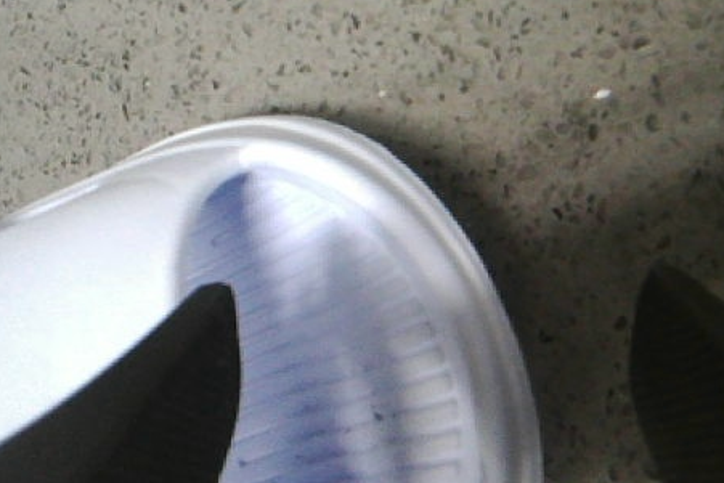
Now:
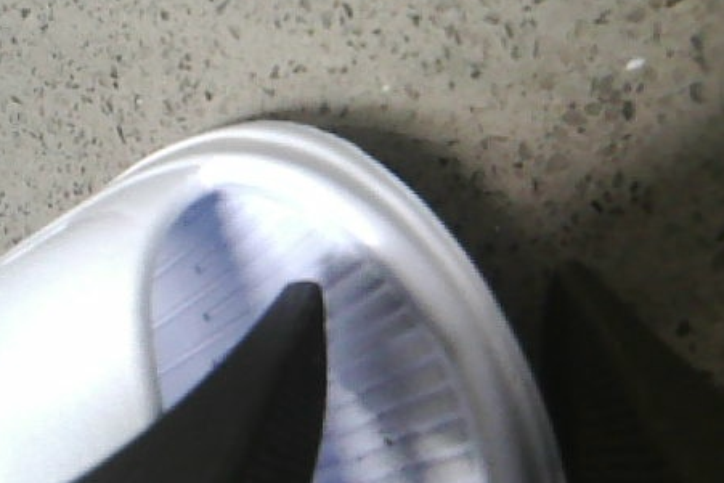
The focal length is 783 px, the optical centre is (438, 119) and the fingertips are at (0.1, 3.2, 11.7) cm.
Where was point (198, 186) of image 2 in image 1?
[236, 165]
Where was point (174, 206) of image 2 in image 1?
[212, 179]
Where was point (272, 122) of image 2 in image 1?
[288, 115]
